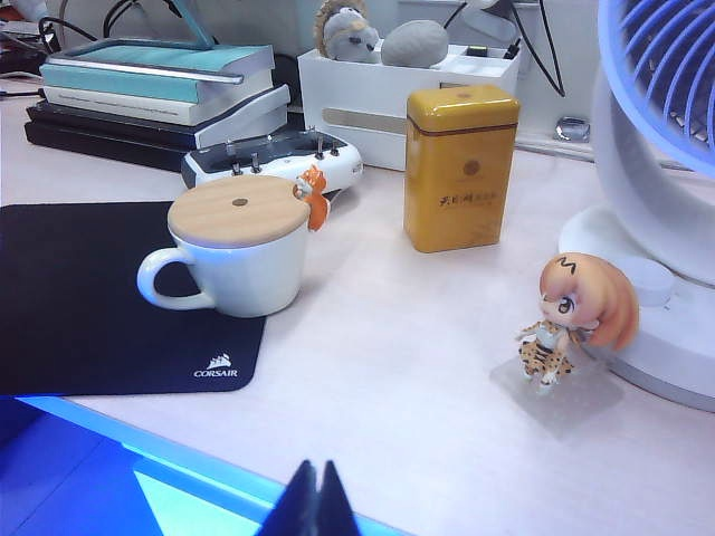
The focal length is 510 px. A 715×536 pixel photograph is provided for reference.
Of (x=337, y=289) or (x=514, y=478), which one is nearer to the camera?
(x=514, y=478)

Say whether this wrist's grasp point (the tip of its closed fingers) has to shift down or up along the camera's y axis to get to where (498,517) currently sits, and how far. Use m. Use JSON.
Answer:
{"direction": "down", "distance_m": 0.093}

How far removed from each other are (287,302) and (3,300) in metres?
0.23

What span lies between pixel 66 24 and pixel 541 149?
82.7 centimetres

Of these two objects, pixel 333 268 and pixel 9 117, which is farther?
pixel 9 117

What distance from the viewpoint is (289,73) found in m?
0.78

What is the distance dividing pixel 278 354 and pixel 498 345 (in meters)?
0.16

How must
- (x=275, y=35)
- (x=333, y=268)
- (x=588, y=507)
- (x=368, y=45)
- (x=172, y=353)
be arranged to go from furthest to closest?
(x=275, y=35) > (x=368, y=45) > (x=333, y=268) > (x=172, y=353) > (x=588, y=507)

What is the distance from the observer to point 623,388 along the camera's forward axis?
0.34 m

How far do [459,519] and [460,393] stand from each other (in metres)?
0.09

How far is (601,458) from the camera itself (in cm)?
29.3

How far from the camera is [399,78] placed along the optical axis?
22.29 inches

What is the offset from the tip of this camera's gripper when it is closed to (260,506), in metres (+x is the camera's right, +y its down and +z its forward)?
(-0.050, 0.101, 0.198)

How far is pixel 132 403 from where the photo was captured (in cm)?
33.4

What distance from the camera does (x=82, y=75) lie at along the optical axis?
67.3cm

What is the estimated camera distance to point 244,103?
2.282 ft

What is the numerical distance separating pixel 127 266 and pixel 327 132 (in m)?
0.30

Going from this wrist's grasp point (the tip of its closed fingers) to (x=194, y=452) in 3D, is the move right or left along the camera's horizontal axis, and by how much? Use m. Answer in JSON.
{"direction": "left", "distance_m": 0.092}

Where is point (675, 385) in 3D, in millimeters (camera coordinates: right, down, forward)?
(192, 74, 314)

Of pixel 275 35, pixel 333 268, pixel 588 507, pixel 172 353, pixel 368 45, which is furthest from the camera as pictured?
pixel 275 35

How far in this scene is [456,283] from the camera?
440 mm

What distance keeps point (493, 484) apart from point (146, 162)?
564 millimetres

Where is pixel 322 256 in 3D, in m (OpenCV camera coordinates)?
(-0.039, -0.010, 0.476)

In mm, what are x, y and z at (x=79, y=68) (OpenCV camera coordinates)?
(-373, -260, 670)

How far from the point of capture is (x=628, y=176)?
0.38m

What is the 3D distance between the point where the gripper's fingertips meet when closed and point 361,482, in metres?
0.20

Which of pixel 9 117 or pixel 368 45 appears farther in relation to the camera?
pixel 9 117
